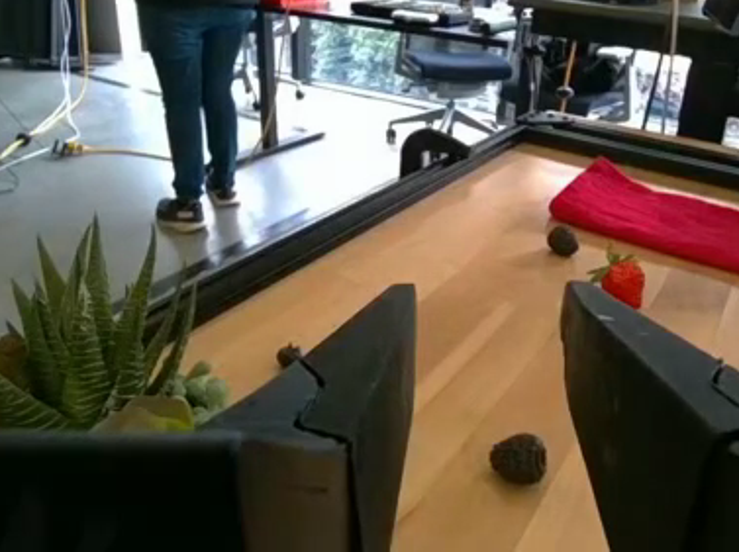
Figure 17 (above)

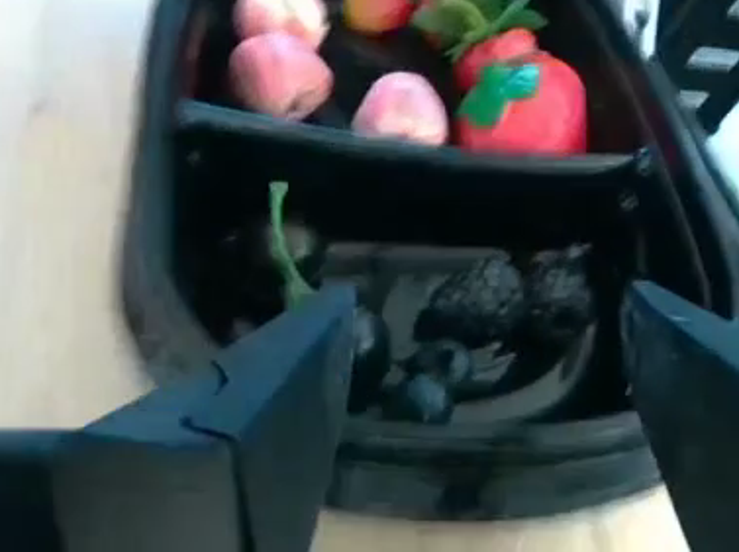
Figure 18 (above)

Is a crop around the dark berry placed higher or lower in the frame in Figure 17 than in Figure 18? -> lower
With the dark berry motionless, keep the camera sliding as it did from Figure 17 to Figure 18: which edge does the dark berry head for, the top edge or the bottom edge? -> the top edge
